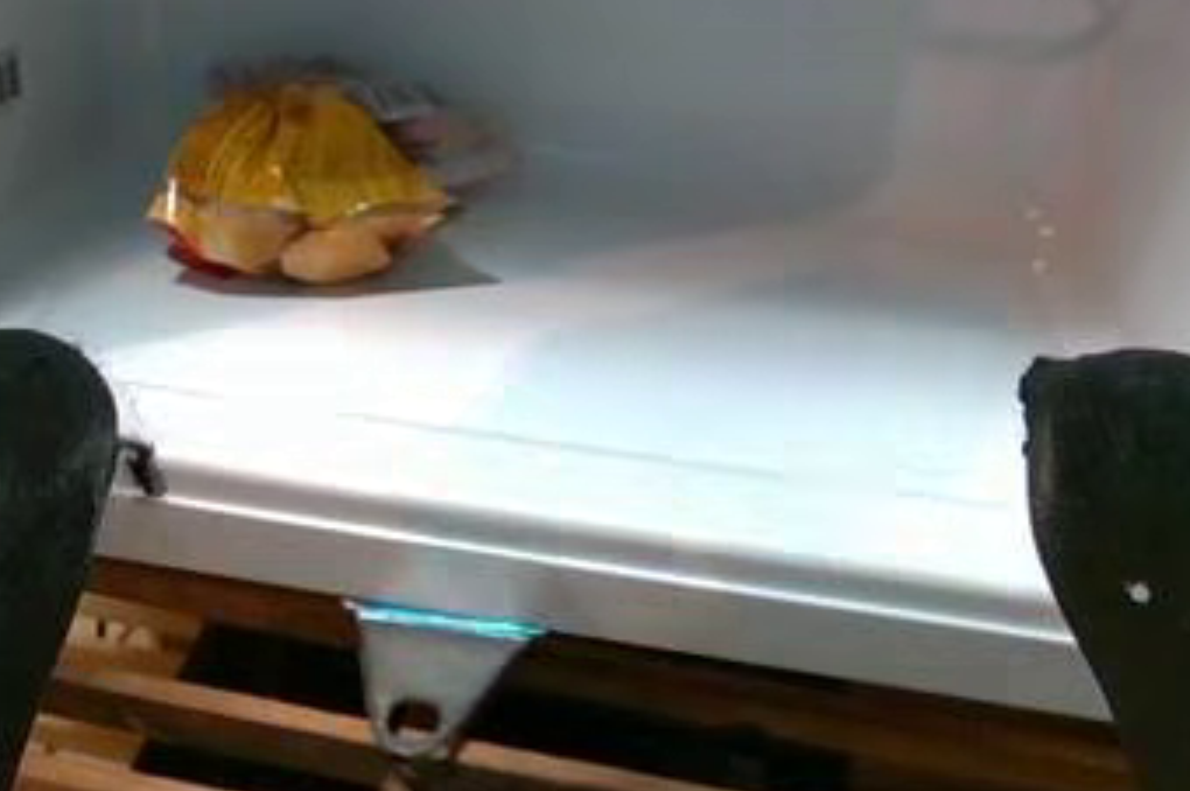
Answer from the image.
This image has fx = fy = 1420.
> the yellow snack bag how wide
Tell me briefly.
Probably around 77 millimeters.
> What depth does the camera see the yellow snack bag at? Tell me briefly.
The depth is 428 millimeters.
